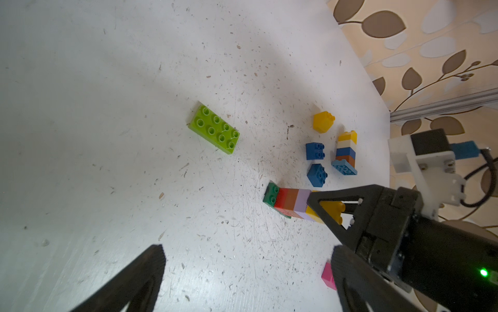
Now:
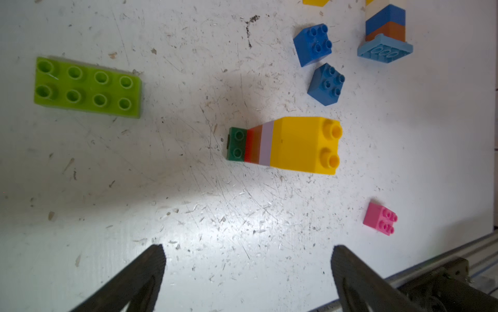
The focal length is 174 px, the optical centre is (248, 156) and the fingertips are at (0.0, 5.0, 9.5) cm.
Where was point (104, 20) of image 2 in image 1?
[231, 97]
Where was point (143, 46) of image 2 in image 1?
[242, 117]
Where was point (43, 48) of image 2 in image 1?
[200, 99]
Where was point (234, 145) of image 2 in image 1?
[272, 194]
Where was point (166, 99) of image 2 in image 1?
[243, 149]
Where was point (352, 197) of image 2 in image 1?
[318, 254]
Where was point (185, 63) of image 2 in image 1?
[257, 134]
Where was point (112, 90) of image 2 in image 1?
[228, 136]
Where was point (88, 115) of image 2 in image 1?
[206, 142]
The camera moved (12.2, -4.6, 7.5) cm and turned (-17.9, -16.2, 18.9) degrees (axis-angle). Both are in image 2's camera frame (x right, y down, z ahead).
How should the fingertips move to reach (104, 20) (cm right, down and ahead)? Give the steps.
In image 1: (231, 97)
Lens distortion: small
With the camera's turn undone = (231, 97) rotated by (17.9, 16.2, -18.9) degrees = (250, 30)
Shift in x = 250 - 104 = 146 px
Pixels from centre = 250 - 248 = 2 px
Depth = (focal length * move right - pixels from centre * move ahead) / shift = (174 * 12.2 - 2 * 7.5) / 146 = (2122.8 - 15) / 146 = 2107.8 / 146 = 14.4 cm
Right of the camera ~ -11.9 cm
Down from the camera ~ -10.6 cm
From the fingertips = (right, down, depth) - fingertips = (-11.9, -10.6, 14.4) - (0.0, 5.0, 9.5) = (-11.9, -15.6, 4.9) cm
Between the fingers? no
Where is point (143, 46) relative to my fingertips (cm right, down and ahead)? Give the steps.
In image 1: (242, 117)
Lens distortion: small
With the camera's turn undone = (242, 117) rotated by (17.9, 16.2, -18.9) degrees = (270, 49)
Shift in x = 270 - 143 = 127 px
Pixels from centre = 270 - 248 = 22 px
Depth = (focal length * move right - pixels from centre * move ahead) / shift = (174 * 12.2 - 22 * 7.5) / 127 = (2122.8 - 165) / 127 = 1957.8 / 127 = 15.4 cm
Right of the camera ~ -9.3 cm
Down from the camera ~ -9.1 cm
From the fingertips = (right, down, depth) - fingertips = (-9.3, -9.1, 15.4) - (0.0, 5.0, 9.5) = (-9.3, -14.1, 5.9) cm
Between the fingers? no
